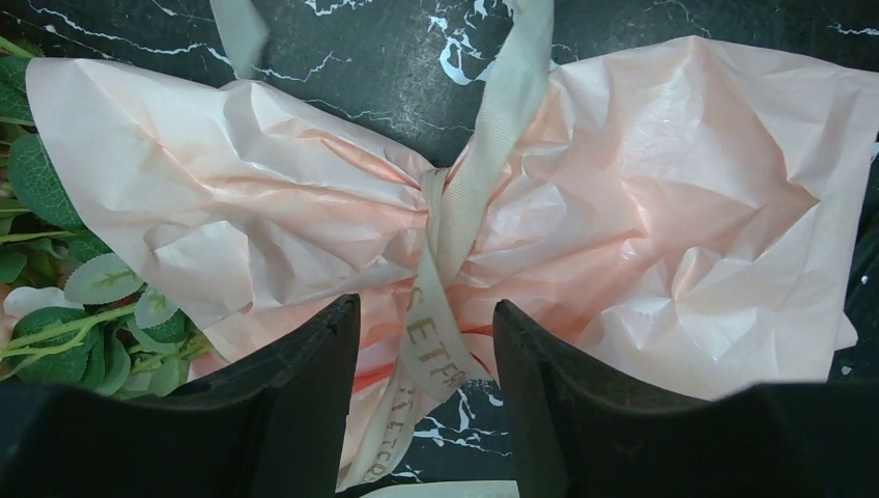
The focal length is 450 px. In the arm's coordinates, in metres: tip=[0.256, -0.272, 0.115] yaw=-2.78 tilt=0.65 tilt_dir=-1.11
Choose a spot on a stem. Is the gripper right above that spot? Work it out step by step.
Stem: pixel (50, 332)
Going straight down, the gripper lands at: (426, 296)
Gap right in the picture ~ -0.193 m
Gap up in the picture ~ -0.039 m
Picture right, in the arm's axes = (cos(yaw), sin(yaw)) = (cos(-2.78), sin(-2.78)) = (-0.935, -0.354)
Picture up, in the arm's axes = (-sin(yaw), cos(yaw)) = (0.354, -0.935)
Move = gap right * picture right + gap up * picture up = -0.193 * (-0.935, -0.354) + (-0.039) * (0.354, -0.935) = (0.167, 0.105) m
New position = tip + move = (0.256, -0.272) + (0.167, 0.105) = (0.423, -0.167) m
Length of the move = sqrt(0.167**2 + 0.105**2) = 0.197 m
Lined up (within 0.02 m)? 0.197 >= 0.02, so no
